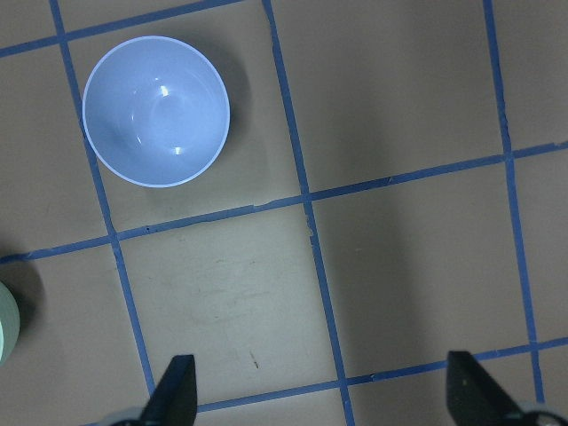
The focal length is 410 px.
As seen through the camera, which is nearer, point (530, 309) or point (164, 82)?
point (164, 82)

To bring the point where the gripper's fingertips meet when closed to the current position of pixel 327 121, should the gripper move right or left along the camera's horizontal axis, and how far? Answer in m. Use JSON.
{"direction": "right", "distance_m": 0.036}

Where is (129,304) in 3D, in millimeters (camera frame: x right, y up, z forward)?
(-196, -113, 514)

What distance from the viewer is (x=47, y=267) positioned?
1.674 ft

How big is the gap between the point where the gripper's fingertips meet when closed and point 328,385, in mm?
395

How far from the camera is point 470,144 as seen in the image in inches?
18.88

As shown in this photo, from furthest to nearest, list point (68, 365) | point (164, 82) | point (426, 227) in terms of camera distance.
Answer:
point (68, 365)
point (426, 227)
point (164, 82)

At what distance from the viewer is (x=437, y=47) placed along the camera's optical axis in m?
0.47

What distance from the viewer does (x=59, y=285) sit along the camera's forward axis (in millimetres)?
513

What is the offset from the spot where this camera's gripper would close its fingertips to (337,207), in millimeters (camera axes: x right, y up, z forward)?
(49, 66, 332)

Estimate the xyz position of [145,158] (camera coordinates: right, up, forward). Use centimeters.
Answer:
(-16.0, 6.4, 46.8)

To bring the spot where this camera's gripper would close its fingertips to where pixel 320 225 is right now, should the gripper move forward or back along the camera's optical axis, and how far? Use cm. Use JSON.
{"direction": "forward", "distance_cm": 33.6}

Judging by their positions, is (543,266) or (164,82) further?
(543,266)

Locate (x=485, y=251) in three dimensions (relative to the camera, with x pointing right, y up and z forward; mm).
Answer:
(239, -44, 495)

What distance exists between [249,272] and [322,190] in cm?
13.4

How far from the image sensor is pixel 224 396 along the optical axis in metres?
0.53

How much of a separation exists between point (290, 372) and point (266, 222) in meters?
0.19

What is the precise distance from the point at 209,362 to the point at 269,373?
77 mm

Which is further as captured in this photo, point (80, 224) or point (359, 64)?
point (80, 224)

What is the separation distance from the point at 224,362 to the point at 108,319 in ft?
0.51

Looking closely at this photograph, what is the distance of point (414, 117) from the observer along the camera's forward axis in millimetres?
477

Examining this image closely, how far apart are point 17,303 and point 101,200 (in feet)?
0.57

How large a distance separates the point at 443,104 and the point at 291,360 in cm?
35.9

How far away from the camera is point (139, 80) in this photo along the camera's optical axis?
0.45 meters

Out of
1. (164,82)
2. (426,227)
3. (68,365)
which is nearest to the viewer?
(164,82)

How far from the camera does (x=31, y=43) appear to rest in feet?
1.57

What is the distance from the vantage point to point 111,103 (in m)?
0.44
